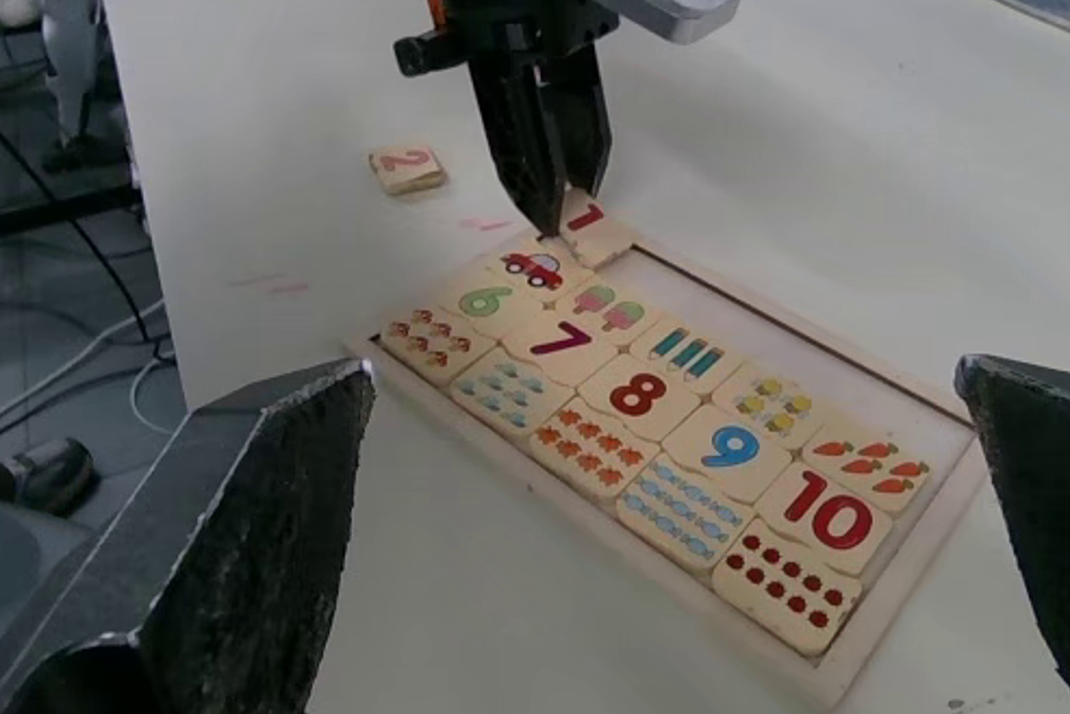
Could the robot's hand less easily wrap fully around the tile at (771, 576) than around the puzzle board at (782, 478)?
No.
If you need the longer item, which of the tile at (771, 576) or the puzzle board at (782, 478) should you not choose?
The tile.
